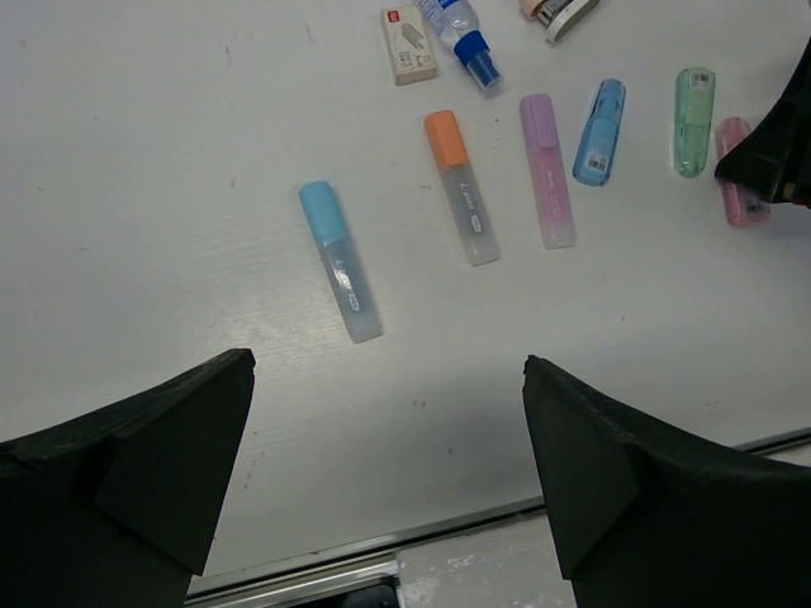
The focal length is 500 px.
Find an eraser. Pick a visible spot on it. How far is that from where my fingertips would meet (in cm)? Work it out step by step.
Where the fingertips would meet: pixel (385, 364), depth: about 14.9 cm
Eraser: pixel (403, 25), depth: about 36.9 cm
Forward = object depth - fingertip depth = 36.9 - 14.9 = 22.0 cm
Right of the fingertips: about 0.4 cm
Down from the fingertips: about -22.8 cm
Distance = sqrt(forward^2 + right^2 + down^2) = sqrt(22.0^2 + 0.4^2 + (-22.8)^2) = 31.7 cm
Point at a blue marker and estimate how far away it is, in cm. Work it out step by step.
Pixel: (598, 145)
Edge pixels: (586, 128), (617, 136)
Size in the image = sqrt((617 - 586)^2 + (136 - 128)^2) = 32 px
Physical size: about 2.4 cm
Depth = focal length * physical size / size in the image = 500 * 2.4 / 32 = 37.5 cm
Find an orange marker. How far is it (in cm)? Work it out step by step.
Pixel: (474, 227)
Edge pixels: (437, 113), (486, 262)
Size in the image = sqrt((486 - 437)^2 + (262 - 113)^2) = 157 px
Physical size: about 11.5 cm
Depth = focal length * physical size / size in the image = 500 * 11.5 / 157 = 36.6 cm
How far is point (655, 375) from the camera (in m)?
0.366
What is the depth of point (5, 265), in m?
0.353
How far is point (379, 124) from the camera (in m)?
0.376
